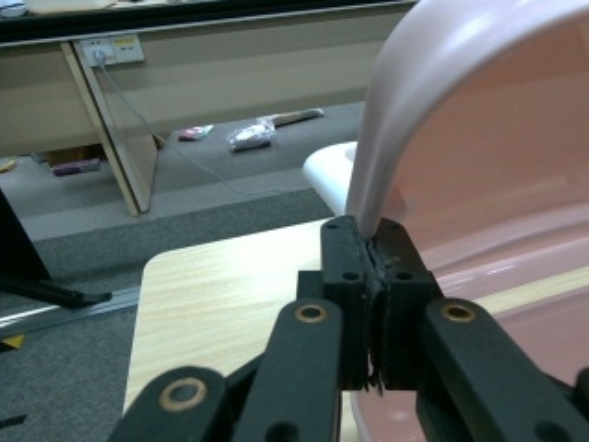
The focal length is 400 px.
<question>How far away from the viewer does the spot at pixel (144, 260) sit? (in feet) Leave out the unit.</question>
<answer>4.5</answer>
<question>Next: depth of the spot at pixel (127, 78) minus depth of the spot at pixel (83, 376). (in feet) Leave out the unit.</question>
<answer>0.9</answer>
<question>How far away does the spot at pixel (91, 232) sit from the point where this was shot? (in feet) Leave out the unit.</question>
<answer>5.1</answer>
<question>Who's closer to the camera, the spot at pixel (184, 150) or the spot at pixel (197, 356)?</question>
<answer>spot at pixel (197, 356)</answer>
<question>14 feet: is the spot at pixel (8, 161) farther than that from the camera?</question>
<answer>No</answer>
